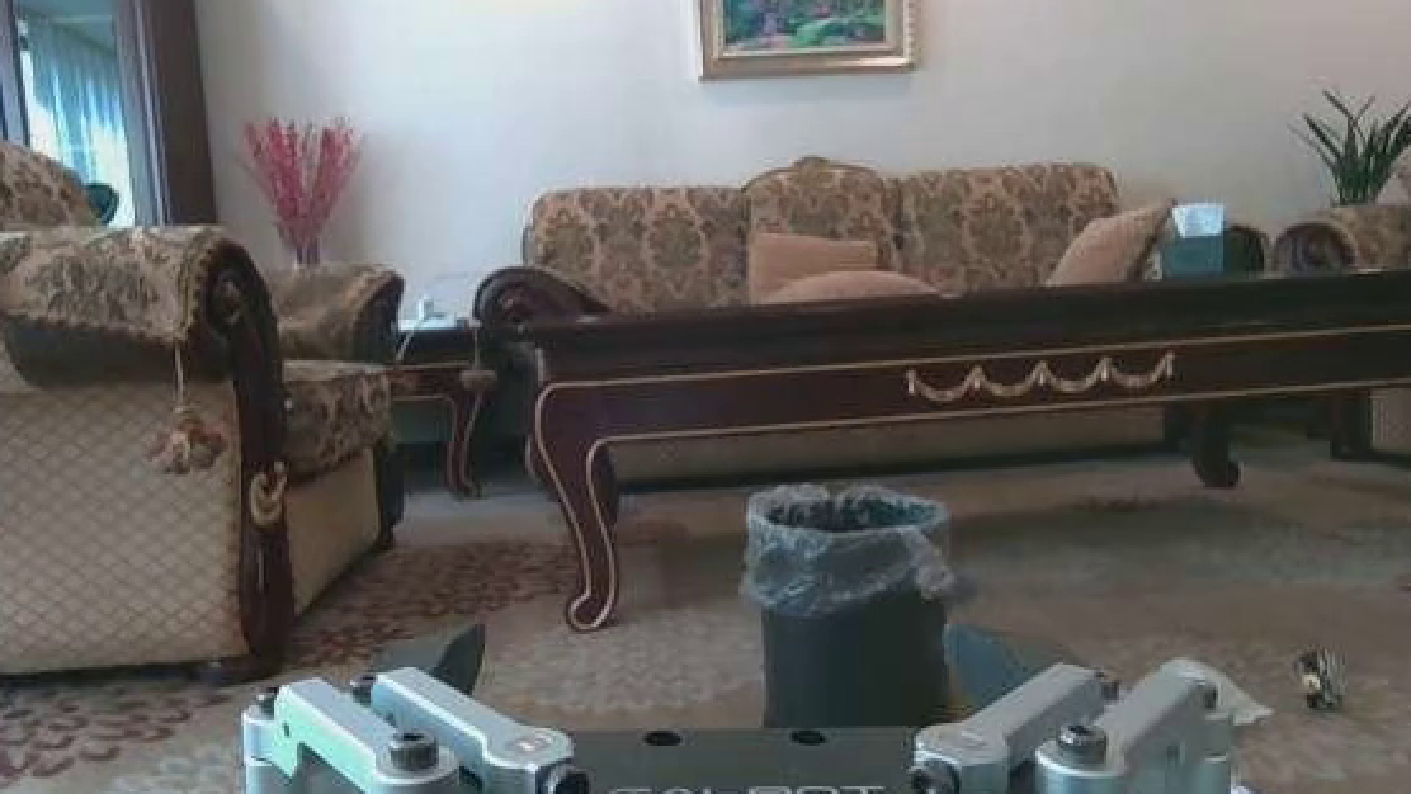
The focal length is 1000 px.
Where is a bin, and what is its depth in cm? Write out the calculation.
Pixel: (851, 602)
Edge pixels: (757, 606), (947, 606)
Apparent size = 947 − 757 = 190 px
Physical size ≈ 21.1 cm
Depth = focal length × physical size ÷ apparent size = 1000 × 21.1 ÷ 190 = 111.1 cm
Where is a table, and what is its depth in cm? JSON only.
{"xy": [990, 338], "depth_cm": 164.9}
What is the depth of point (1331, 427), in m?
2.812
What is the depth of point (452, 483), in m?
2.989
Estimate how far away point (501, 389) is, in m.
3.270
